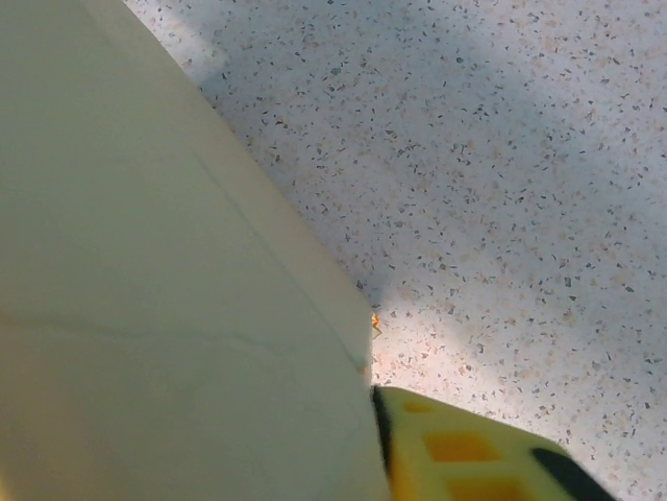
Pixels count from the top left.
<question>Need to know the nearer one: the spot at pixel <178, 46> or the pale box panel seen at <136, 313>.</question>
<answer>the pale box panel seen at <136, 313></answer>
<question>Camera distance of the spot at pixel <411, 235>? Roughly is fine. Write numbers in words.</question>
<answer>eight inches</answer>
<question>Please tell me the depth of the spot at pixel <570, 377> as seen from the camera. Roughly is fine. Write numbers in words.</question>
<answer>seven inches</answer>
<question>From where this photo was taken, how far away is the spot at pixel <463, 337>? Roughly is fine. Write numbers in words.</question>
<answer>eight inches</answer>
